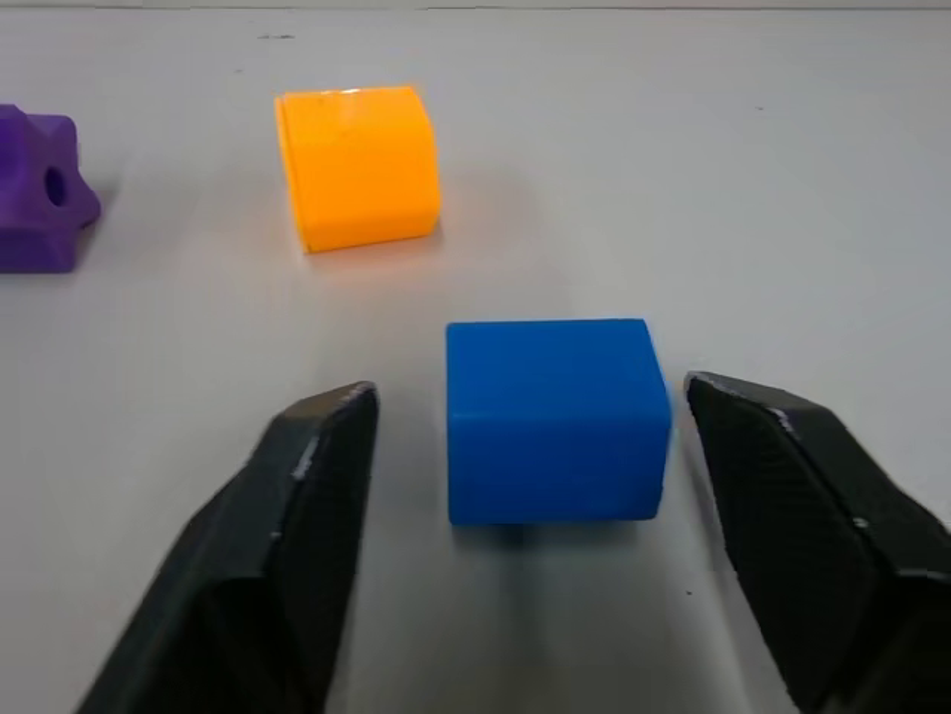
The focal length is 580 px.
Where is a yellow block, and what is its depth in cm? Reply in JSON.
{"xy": [358, 165], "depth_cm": 12.6}
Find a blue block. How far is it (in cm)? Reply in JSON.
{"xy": [553, 421], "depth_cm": 8.0}
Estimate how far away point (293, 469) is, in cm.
7.0
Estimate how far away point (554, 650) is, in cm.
8.2
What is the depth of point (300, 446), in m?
0.074
